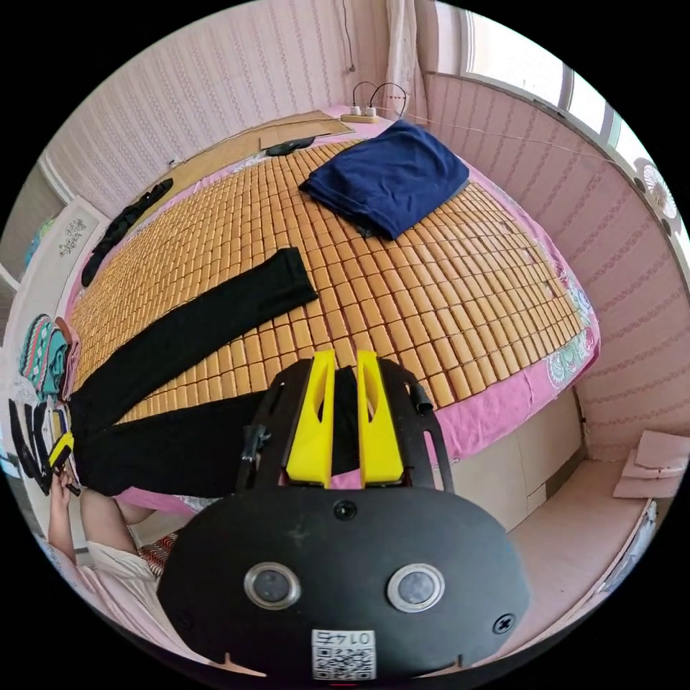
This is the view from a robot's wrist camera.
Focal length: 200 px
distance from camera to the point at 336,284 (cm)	30.7
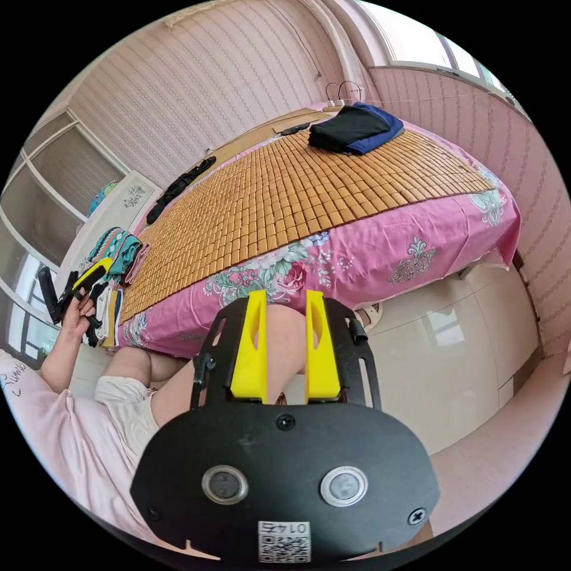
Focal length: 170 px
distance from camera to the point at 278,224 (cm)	40.3
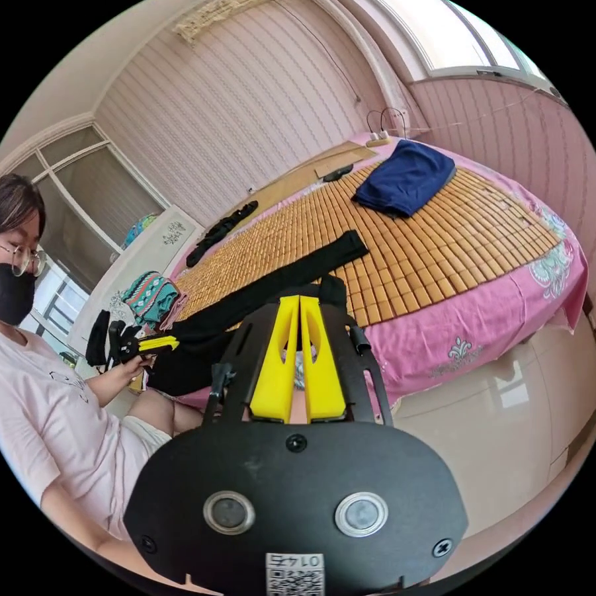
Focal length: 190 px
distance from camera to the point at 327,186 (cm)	91.3
